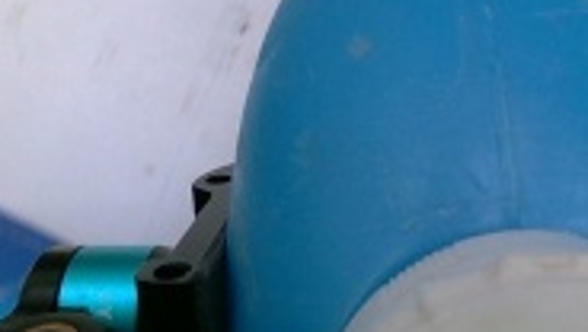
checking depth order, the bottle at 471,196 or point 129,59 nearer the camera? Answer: the bottle at 471,196
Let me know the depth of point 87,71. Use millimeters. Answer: 401 millimeters
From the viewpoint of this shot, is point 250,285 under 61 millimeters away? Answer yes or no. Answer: no
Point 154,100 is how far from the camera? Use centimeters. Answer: 39.6 centimeters
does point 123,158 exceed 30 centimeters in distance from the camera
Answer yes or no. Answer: yes
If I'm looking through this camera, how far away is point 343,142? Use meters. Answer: 0.086 meters
